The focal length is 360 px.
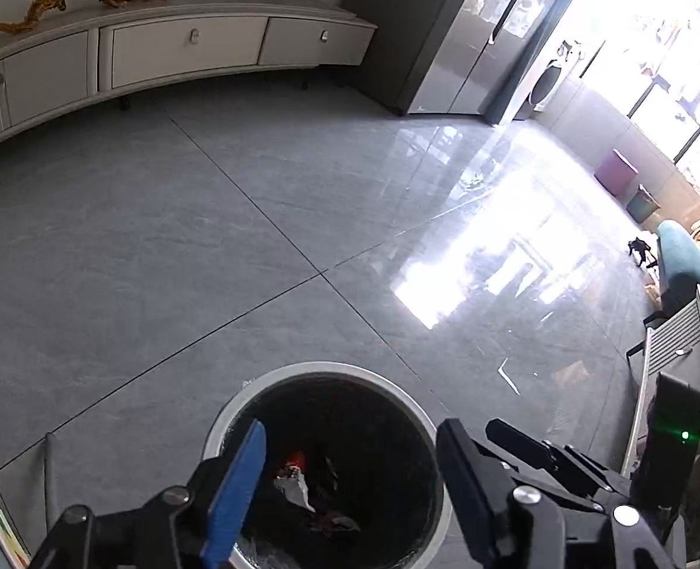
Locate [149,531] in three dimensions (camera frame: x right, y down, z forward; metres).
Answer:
(-0.045, 0.053, 0.057)

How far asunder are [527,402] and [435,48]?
1.402 meters

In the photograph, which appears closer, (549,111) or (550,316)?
(550,316)

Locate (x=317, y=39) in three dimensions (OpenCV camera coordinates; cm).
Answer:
(-13.4, -102.3, 124.2)

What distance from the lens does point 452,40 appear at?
127.7 cm

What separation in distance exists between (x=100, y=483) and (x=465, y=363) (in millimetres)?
765

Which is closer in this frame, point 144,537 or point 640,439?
point 144,537

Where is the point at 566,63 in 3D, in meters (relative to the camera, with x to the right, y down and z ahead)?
(1.888, -2.050, 2.348)

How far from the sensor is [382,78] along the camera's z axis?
1517 millimetres

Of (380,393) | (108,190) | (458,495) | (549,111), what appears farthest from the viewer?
(549,111)

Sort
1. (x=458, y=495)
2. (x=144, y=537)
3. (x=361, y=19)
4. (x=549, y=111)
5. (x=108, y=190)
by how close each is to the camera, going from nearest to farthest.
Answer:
1. (x=144, y=537)
2. (x=458, y=495)
3. (x=108, y=190)
4. (x=361, y=19)
5. (x=549, y=111)

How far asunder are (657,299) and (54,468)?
2.716 metres

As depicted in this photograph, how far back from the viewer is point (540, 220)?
1.457 m

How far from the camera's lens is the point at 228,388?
0.571m

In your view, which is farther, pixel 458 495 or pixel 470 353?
pixel 470 353

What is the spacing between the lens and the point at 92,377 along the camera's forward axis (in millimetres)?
489

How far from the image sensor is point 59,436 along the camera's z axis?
15.98 inches

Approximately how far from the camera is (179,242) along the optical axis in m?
0.729

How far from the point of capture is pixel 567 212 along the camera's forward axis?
1698 mm

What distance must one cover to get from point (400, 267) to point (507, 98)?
184.7cm

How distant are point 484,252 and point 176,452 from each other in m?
0.999

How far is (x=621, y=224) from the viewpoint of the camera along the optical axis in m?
2.220

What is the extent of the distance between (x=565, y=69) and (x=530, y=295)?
2857 mm
